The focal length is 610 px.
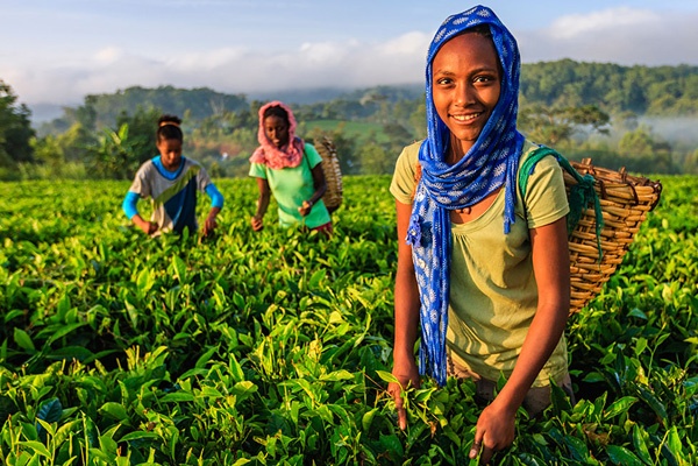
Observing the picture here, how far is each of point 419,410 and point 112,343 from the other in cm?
206

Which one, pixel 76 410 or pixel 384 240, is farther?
pixel 384 240

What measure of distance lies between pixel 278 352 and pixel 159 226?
2.90m

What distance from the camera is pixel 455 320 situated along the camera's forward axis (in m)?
2.13

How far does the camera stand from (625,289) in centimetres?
352

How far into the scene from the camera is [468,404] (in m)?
2.13

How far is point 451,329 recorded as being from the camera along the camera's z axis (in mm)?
2158

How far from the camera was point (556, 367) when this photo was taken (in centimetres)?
206

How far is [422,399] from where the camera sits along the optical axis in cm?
192

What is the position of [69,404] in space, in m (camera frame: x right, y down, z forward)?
(-1.12, 0.69, 2.44)

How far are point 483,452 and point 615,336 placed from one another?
4.78ft

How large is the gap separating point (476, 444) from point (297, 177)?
11.4 feet

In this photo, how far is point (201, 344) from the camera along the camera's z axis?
10.5ft

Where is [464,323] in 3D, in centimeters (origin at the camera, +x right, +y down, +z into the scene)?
(40, 31, 209)

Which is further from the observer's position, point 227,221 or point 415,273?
point 227,221

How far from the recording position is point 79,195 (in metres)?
13.8

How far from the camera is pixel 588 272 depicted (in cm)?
212

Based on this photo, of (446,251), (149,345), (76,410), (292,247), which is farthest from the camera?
(292,247)

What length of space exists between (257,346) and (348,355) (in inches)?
18.0

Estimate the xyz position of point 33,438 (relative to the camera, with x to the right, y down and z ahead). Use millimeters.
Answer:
(-1058, 688, 2049)

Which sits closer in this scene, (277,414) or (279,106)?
(277,414)

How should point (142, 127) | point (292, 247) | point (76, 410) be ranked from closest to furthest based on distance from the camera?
1. point (76, 410)
2. point (292, 247)
3. point (142, 127)

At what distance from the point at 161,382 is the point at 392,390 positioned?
1.27 m
